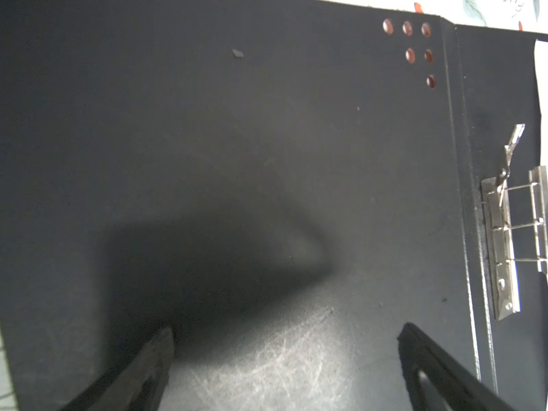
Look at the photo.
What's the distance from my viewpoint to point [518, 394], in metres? 0.179
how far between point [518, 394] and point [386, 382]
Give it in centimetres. 14.3
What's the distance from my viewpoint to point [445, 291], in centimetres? 15.5
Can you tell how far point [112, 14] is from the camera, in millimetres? 101
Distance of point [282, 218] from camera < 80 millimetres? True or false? false
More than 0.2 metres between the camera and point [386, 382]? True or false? false
